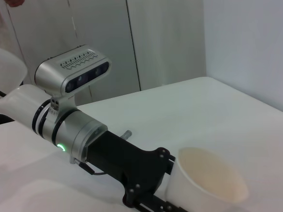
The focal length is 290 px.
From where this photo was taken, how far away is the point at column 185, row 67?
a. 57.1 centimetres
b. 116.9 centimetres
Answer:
b. 116.9 centimetres
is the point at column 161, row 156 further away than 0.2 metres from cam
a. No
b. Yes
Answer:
b. Yes
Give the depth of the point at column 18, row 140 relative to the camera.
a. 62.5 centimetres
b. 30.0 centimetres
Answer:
a. 62.5 centimetres
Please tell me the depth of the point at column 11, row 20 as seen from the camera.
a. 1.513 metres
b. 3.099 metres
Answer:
a. 1.513 metres
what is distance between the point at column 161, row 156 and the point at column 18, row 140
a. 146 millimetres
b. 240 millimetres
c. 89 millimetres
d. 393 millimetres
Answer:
d. 393 millimetres
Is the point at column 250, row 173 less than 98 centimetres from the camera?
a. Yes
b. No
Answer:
a. Yes
